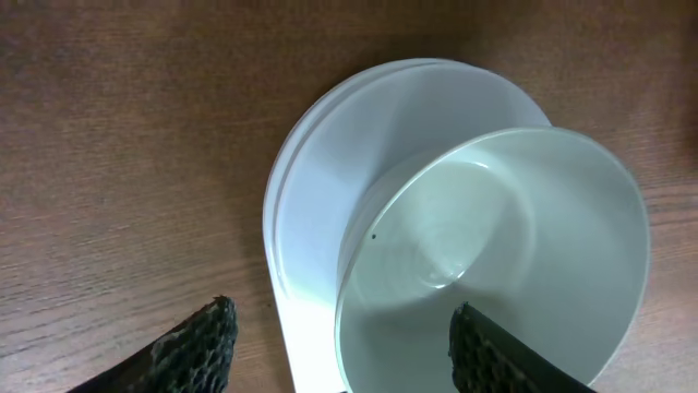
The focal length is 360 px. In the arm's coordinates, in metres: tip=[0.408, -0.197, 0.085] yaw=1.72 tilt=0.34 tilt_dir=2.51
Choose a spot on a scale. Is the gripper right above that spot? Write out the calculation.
Scale: at (316, 197)
Going straight down, the gripper lands at: (339, 307)
Gap right in the image: about 0.001 m
Gap up in the image: about 0.022 m
Image right, in the arm's axes = (cos(yaw), sin(yaw)) = (cos(1.72), sin(1.72)) = (-0.149, 0.989)
Image up, in the arm's axes = (-sin(yaw), cos(yaw)) = (-0.989, -0.149)
Move = gap right * image right + gap up * image up = 0.001 * (-0.149, 0.989) + 0.022 * (-0.989, -0.149) = (-0.022, -0.002) m
New position = tip + move = (0.408, -0.197) + (-0.022, -0.002) = (0.386, -0.199) m
Distance to move = sqrt((-0.022)^2 + (-0.002)^2) = 0.022 m
Lined up (within 0.02 m)? 0.022 >= 0.02, so no
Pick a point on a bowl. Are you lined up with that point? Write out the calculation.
Bowl: at (492, 228)
Going straight down, the gripper lands at: (339, 307)
Gap right in the image: about 0.082 m
Gap up in the image: about 0.005 m
Image right, in the arm's axes = (cos(yaw), sin(yaw)) = (cos(1.72), sin(1.72)) = (-0.149, 0.989)
Image up, in the arm's axes = (-sin(yaw), cos(yaw)) = (-0.989, -0.149)
Move = gap right * image right + gap up * image up = 0.082 * (-0.149, 0.989) + 0.005 * (-0.989, -0.149) = (-0.017, 0.080) m
New position = tip + move = (0.408, -0.197) + (-0.017, 0.080) = (0.391, -0.117) m
Distance to move = sqrt((-0.017)^2 + 0.080^2) = 0.082 m
Lined up (within 0.02 m)? 0.082 >= 0.02, so no
